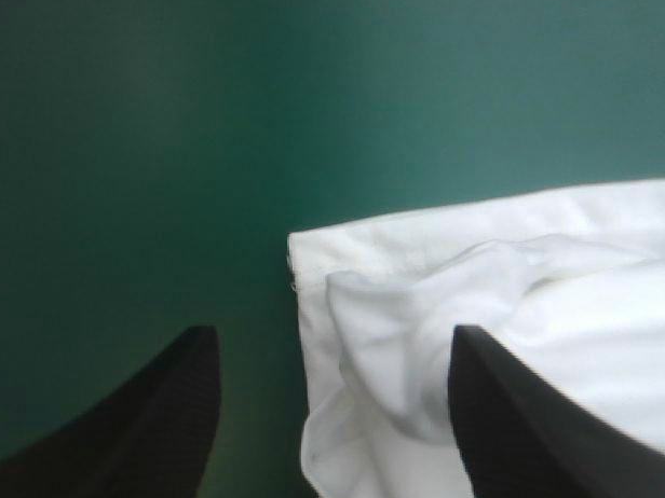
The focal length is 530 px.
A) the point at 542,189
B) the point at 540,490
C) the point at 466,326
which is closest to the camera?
the point at 540,490

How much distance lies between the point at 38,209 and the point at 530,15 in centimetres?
21.1

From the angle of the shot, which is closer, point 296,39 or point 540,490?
point 540,490

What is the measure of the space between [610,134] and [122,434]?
0.187 m

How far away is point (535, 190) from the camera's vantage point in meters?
0.197

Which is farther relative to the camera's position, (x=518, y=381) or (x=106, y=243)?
(x=106, y=243)

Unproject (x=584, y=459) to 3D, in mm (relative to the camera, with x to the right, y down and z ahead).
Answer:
(32, 27, 70)

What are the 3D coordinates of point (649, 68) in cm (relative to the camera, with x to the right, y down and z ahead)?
(11.4, -6.5, 19.1)

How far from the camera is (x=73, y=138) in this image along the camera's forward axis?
223mm

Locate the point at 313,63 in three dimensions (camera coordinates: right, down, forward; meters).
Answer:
(-0.008, -0.074, 0.209)

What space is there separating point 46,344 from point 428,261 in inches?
6.20

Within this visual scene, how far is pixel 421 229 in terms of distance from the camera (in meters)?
0.199

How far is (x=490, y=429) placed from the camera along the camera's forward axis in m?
0.095

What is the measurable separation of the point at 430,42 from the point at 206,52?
0.090m

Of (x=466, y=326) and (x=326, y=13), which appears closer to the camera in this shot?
(x=466, y=326)

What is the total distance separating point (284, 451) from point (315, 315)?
0.054 meters

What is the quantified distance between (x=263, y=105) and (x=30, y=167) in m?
0.103

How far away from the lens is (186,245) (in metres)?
0.215

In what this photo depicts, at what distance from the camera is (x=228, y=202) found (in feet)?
0.699

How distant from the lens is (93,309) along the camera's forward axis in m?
0.220

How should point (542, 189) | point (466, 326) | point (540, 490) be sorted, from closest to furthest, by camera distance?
point (540, 490)
point (466, 326)
point (542, 189)

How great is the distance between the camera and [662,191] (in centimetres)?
19.0

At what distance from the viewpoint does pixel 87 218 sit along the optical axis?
22.1cm
